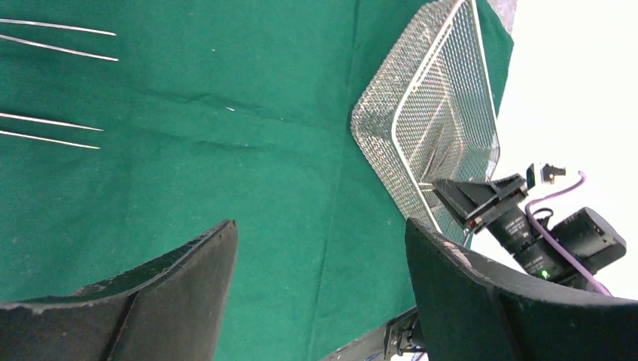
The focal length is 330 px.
Q: Tell the distance of the fingers tips to the thin steel tweezers at (45, 24).
A: approx. 19.2 centimeters
